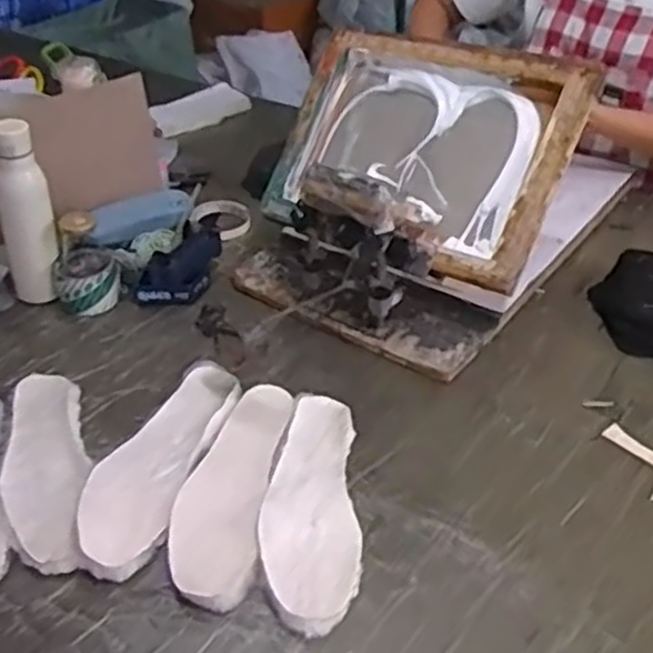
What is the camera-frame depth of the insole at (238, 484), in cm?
76.3
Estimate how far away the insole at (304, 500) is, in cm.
73.7
